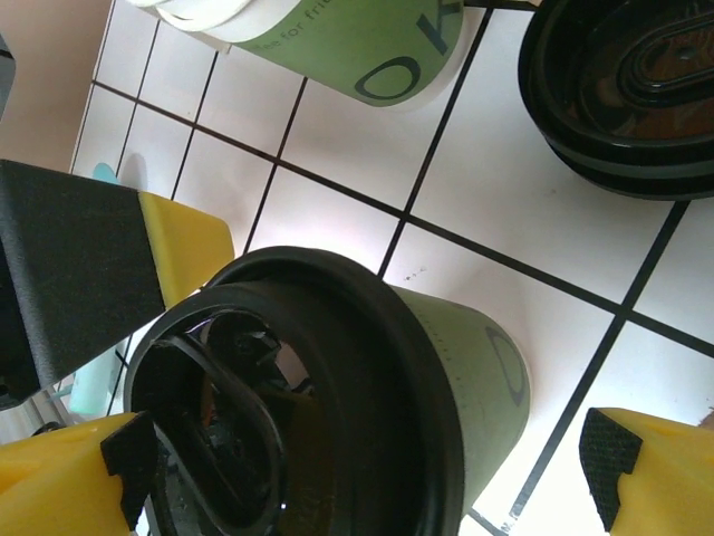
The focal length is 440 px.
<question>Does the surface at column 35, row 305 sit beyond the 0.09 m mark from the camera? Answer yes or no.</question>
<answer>Yes.</answer>
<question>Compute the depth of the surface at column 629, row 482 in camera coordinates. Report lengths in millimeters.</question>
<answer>77 mm.</answer>
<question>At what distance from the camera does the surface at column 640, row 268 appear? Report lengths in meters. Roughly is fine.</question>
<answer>0.15 m.</answer>
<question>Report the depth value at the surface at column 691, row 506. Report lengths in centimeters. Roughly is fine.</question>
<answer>6 cm.</answer>
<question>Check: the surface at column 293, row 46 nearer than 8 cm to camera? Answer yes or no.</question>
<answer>No.</answer>
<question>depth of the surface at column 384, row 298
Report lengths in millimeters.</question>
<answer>86 mm.</answer>
